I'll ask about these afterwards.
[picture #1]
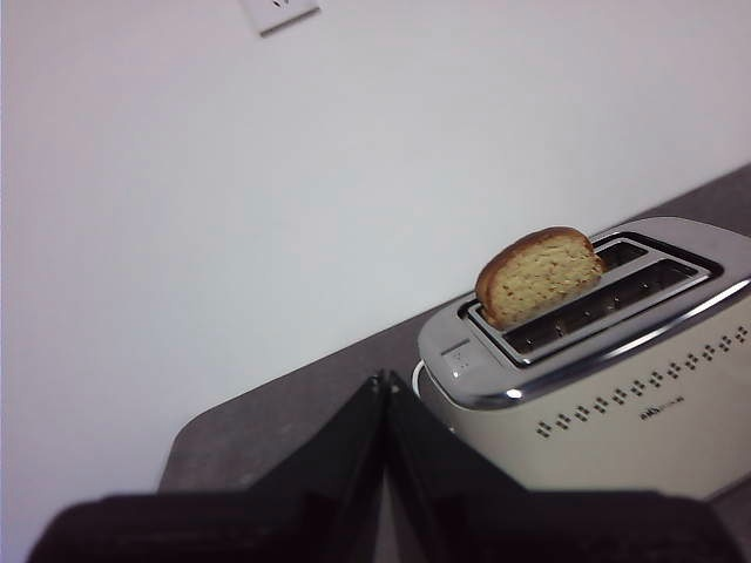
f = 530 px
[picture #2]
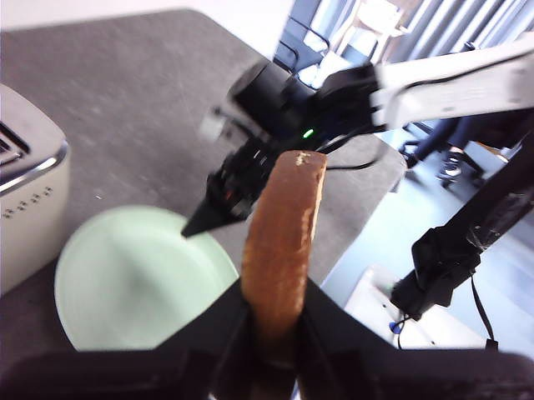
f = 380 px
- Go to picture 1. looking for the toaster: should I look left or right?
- right
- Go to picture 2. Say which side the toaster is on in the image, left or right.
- left
